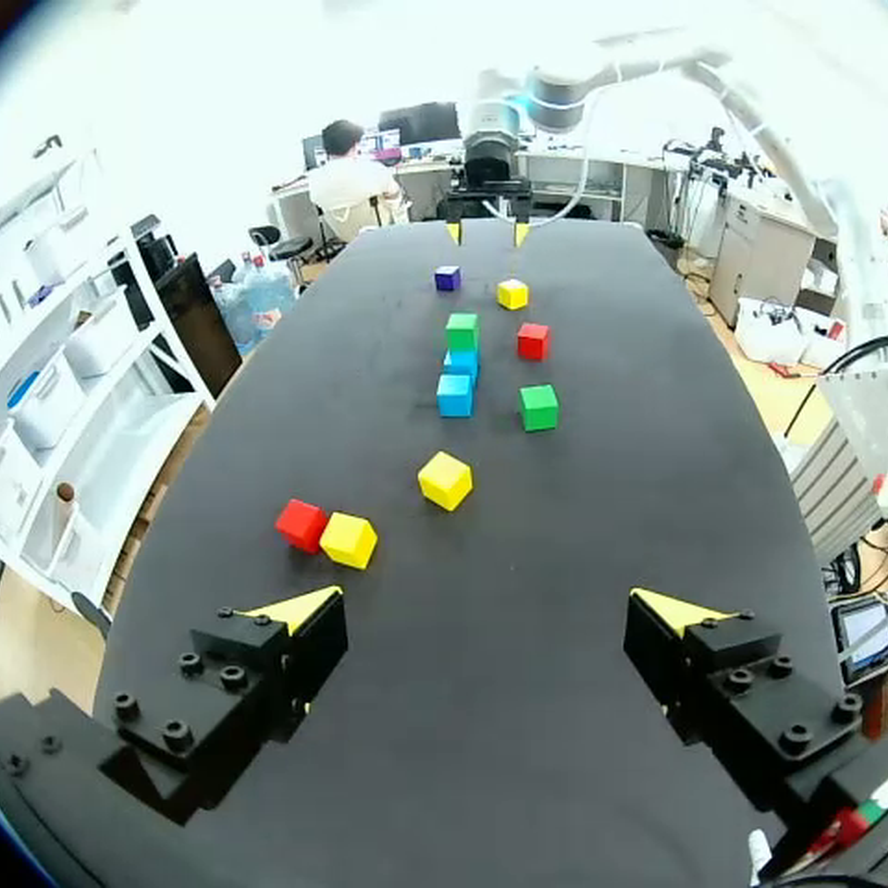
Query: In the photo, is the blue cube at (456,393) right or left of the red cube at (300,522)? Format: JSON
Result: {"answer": "right"}
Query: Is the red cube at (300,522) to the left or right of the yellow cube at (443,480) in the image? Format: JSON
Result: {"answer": "left"}
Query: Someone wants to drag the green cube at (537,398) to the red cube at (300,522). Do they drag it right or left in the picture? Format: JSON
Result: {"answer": "left"}
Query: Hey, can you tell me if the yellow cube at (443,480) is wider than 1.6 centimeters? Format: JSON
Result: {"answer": true}
